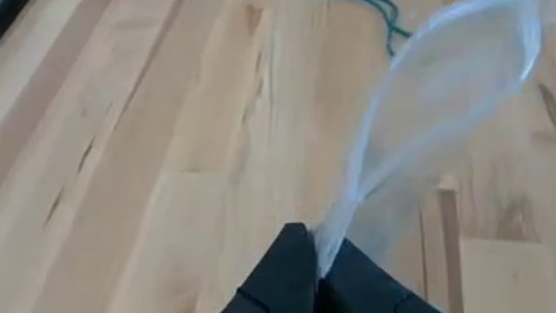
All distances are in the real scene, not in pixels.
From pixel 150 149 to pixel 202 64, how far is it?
8.6 cm

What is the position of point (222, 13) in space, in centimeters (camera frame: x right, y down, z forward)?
(-4.6, -11.7, 43.7)

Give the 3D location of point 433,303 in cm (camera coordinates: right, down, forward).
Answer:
(7.6, 7.2, 26.2)

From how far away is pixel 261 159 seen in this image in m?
0.331

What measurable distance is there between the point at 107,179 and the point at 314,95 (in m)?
0.147

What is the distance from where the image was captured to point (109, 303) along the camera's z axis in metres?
0.276

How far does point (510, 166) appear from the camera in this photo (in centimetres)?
31.2

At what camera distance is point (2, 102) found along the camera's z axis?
390mm

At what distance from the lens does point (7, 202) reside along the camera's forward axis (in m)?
0.326

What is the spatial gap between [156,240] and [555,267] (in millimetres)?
210

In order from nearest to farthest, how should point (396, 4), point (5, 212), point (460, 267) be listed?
point (460, 267) < point (5, 212) < point (396, 4)

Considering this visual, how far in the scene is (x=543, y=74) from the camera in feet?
1.175

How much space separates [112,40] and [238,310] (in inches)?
15.68

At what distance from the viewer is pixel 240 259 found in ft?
0.939

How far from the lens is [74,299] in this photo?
279mm

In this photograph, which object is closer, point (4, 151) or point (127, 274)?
point (127, 274)

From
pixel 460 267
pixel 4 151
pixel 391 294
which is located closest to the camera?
pixel 391 294

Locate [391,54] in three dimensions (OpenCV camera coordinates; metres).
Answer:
(0.081, -0.073, 0.384)

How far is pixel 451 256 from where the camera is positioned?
0.910ft

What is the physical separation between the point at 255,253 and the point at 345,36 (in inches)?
7.62

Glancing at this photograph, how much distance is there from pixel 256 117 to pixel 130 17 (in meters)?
0.169

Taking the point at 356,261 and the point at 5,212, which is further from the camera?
the point at 5,212
